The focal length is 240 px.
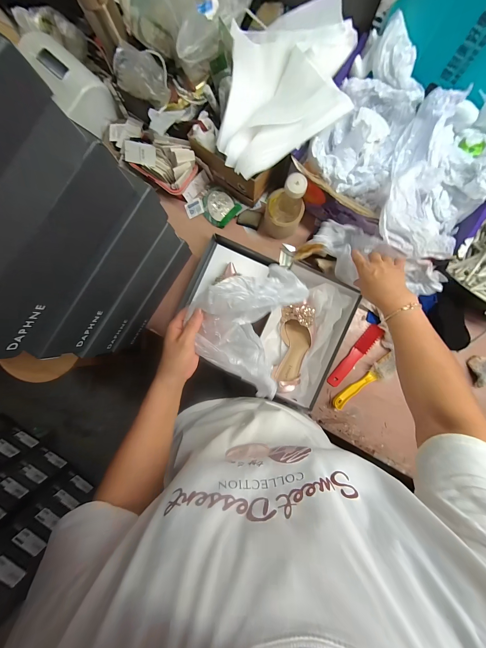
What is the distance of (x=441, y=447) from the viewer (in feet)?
0.904

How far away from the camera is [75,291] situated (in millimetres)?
335

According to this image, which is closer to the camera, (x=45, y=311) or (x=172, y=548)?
(x=172, y=548)

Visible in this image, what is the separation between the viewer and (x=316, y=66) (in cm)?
46.8

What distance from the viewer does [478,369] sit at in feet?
1.950

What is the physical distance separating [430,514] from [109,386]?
57.00 inches

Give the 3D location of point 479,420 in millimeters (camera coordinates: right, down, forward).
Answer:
(294, 120, 298)

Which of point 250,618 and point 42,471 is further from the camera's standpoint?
point 42,471

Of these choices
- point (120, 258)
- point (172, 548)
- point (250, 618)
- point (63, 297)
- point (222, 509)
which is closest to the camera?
point (250, 618)

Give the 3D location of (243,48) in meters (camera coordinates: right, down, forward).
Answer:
(0.001, -0.531, 0.461)

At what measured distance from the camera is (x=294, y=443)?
1.132 ft

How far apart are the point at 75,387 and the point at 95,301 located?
1.143 m

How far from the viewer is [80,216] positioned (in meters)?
0.286

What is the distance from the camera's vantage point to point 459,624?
0.151 meters

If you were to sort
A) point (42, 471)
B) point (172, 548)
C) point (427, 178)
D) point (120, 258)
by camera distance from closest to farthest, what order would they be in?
point (172, 548) < point (120, 258) < point (427, 178) < point (42, 471)

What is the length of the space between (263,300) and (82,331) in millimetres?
309

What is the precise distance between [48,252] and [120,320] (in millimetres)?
232

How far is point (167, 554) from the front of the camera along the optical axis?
19.8 cm

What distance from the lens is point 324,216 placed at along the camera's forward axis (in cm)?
58.9

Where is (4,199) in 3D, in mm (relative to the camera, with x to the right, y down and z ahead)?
(-208, -108, 209)

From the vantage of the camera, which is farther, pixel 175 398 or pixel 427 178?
pixel 427 178

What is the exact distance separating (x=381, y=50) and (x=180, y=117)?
40.9 cm

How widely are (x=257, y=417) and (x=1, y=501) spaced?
3.518 feet
